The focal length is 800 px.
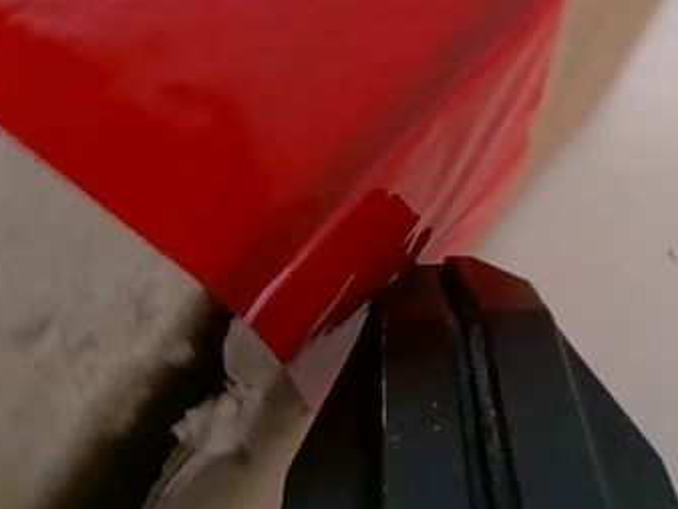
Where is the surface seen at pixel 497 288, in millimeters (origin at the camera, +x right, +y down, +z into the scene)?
(16, 3, 81)

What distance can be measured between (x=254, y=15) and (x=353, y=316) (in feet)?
0.101

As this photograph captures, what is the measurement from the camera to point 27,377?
0.217 feet

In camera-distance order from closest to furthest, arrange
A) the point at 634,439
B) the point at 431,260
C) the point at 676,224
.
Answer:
the point at 634,439, the point at 431,260, the point at 676,224

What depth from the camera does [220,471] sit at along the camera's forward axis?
0.071 metres

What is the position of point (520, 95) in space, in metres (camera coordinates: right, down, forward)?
(0.020, -0.018, 0.086)

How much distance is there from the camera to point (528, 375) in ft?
0.223

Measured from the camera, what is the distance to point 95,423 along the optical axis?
0.210ft

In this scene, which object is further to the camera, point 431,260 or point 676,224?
point 676,224

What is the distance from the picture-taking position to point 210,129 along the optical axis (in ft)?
0.236

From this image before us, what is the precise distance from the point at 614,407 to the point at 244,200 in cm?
3.6

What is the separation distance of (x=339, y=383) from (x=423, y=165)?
0.022m

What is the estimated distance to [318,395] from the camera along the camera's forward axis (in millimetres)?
76

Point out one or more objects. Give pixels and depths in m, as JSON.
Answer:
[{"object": "red tape", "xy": [210, 55], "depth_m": 0.075}]

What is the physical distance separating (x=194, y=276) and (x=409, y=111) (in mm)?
24

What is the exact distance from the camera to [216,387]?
69 mm

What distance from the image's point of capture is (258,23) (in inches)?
3.00

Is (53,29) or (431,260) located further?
(431,260)
